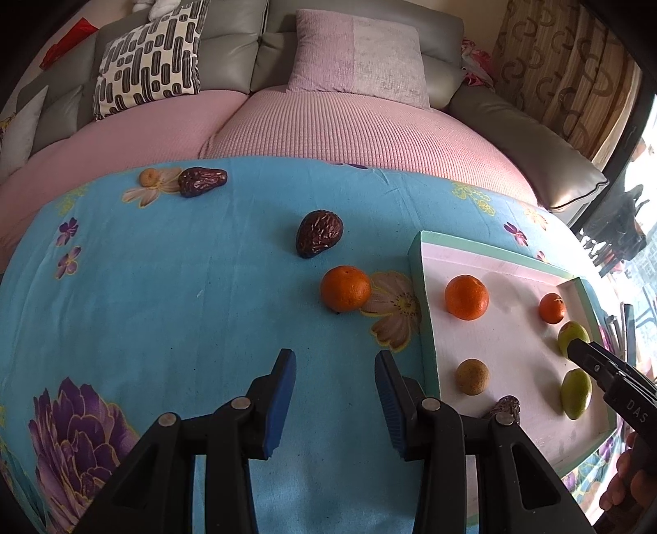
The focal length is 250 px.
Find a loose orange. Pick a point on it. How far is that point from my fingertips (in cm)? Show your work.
Where the fingertips would meet: at (332, 355), depth ≈ 13.1 cm
Loose orange: at (346, 288), depth ≈ 17.0 cm
Ahead = object depth − fingertip depth = 17.0 − 13.1 = 3.9 cm
Right of the fingertips ≈ 0.9 cm
Down from the fingertips ≈ -3.6 cm
Straight-line distance = √(ahead² + right² + down²) = √(3.9² + 0.9² + (-3.6)²) = 5.4 cm
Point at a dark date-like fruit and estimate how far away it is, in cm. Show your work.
Position in the image: (319, 233)
Opposite edges: (295, 243), (340, 219)
Apparent size = √((340 − 295)² + (243 − 219)²) = 51 px
True size ≈ 4.3 cm
Distance = focal length × true size / apparent size = 250 × 4.3 / 51 = 21.1 cm
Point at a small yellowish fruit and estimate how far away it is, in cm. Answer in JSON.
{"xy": [148, 177], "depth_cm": 22.2}
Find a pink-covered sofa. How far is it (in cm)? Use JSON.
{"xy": [329, 123], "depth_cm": 37.1}
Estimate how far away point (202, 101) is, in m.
0.446
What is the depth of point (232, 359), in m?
0.153
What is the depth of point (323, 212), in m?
0.205
